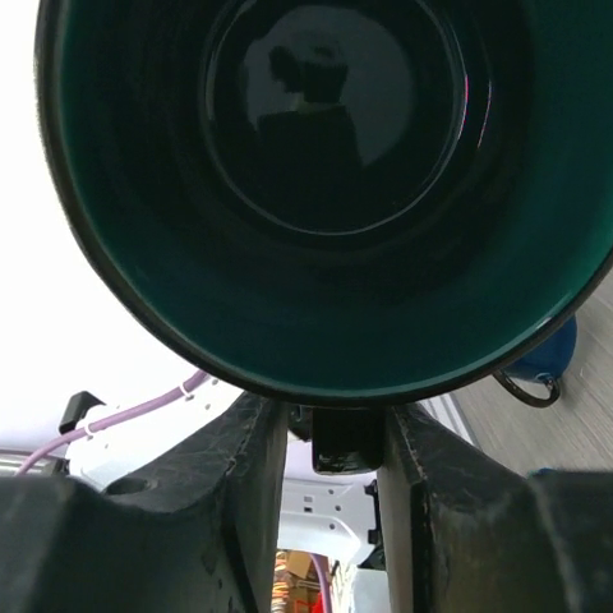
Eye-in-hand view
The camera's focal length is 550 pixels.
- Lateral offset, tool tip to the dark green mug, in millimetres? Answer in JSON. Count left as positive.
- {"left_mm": -6}
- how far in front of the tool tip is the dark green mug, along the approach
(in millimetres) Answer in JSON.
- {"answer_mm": 34}
